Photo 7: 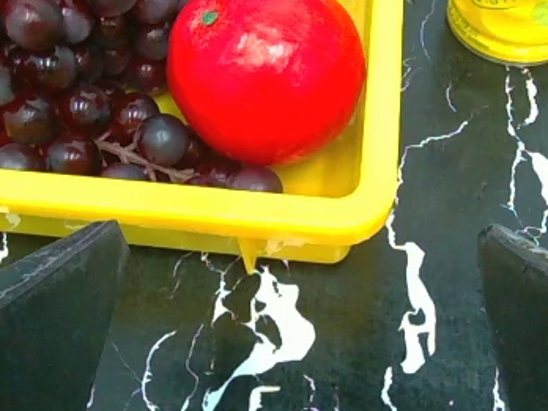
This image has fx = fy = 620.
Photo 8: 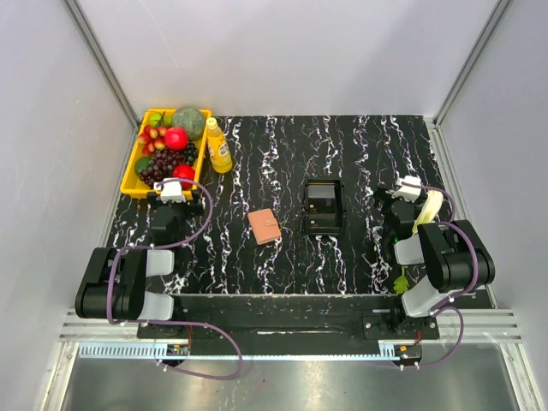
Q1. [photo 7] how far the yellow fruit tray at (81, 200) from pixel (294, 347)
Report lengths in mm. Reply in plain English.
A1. The segment joining the yellow fruit tray at (81, 200) and pixel (294, 347) has a length of 95 mm.

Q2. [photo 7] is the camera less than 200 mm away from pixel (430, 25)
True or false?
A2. False.

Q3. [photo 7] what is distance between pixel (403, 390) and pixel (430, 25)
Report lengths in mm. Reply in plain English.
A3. Straight-line distance, pixel (403, 390) to pixel (430, 25): 183 mm.

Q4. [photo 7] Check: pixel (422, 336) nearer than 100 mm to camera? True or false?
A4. False.

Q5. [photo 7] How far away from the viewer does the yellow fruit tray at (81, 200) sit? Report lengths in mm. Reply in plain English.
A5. The yellow fruit tray at (81, 200) lies at roughly 199 mm from the camera.

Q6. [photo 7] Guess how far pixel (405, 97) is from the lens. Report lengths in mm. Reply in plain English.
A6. The range from the camera to pixel (405, 97) is 287 mm.

